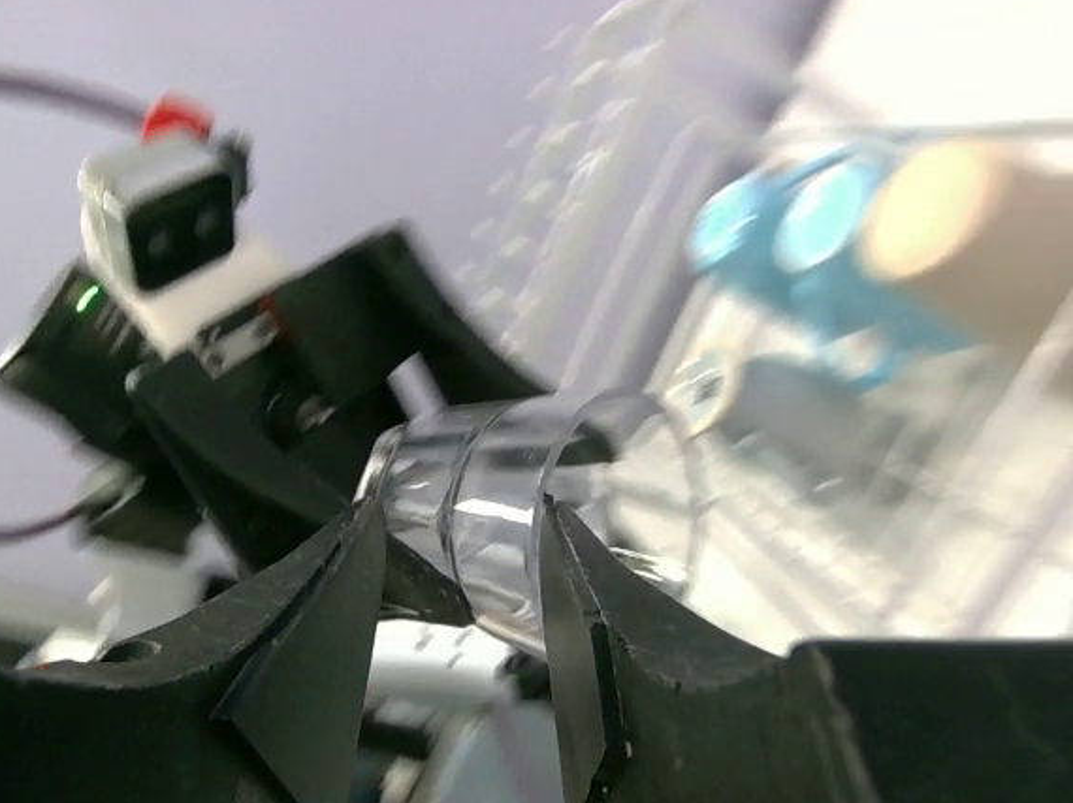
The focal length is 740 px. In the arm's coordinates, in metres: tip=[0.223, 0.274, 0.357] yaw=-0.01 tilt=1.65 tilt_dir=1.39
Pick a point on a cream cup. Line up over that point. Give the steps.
Cream cup: at (970, 232)
Where the gripper would land: right of the picture
Error right in the picture ~ 0.071 m, ignoring height (the point only appears left of the landing spot because of the viewpoint)
Error up in the picture ~ 0.150 m
Picture right, in the arm's axes = (cos(yaw), sin(yaw)) = (cos(-0.01), sin(-0.01)) = (1.000, -0.010)
Picture up, in the arm's axes = (-sin(yaw), cos(yaw)) = (0.010, 1.000)
Move = error right * picture right + error up * picture up = 0.071 * (1.000, -0.010) + 0.150 * (0.010, 1.000) = (0.072, 0.149) m
Target = tip + move = (0.223, 0.274) + (0.072, 0.149) = (0.295, 0.423) m
Length of the move = sqrt(0.072**2 + 0.149**2) = 0.165 m
Lined up already (within 0.02 m)? 0.165 >= 0.02, so no
